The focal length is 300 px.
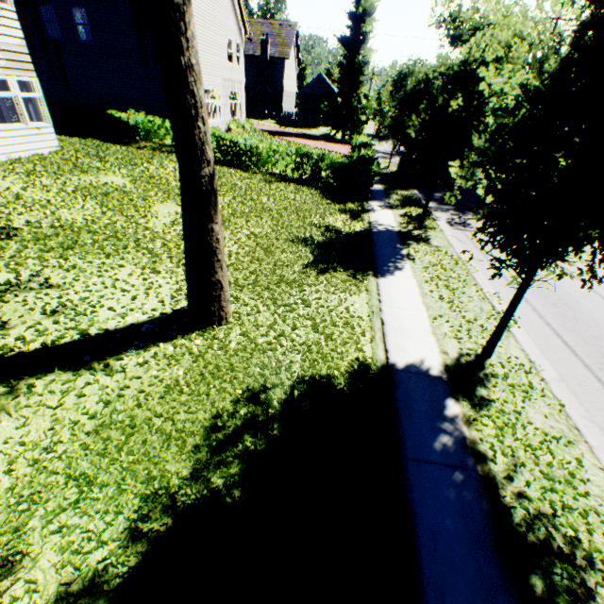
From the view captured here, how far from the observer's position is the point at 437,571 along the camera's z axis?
3.35 m

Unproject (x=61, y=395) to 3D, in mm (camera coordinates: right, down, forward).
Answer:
(-3368, 1317, 4234)

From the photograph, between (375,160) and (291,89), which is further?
(291,89)

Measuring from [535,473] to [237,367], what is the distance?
4784 millimetres

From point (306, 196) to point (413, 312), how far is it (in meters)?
9.15

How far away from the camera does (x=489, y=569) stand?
341cm

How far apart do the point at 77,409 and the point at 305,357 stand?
3.56 metres

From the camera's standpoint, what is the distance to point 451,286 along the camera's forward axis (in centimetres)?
891

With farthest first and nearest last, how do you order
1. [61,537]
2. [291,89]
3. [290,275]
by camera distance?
[291,89] → [290,275] → [61,537]

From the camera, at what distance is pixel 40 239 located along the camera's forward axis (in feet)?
23.2

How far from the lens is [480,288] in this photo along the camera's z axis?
8.84m

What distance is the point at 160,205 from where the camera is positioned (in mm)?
10391

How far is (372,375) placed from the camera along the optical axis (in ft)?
19.0

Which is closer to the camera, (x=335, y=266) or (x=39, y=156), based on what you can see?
(x=335, y=266)

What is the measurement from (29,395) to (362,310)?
20.9 feet

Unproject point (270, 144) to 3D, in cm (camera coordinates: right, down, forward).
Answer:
(-170, -846, 1625)

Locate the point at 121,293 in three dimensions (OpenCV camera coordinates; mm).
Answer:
(-3747, -186, 6262)

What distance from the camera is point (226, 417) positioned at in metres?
4.51

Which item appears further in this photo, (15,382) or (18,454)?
(15,382)

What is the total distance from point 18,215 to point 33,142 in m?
6.43

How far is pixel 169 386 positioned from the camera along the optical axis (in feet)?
15.5

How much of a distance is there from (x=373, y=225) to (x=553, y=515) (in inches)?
427

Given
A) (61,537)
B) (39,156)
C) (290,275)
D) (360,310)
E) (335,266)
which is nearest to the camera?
(61,537)
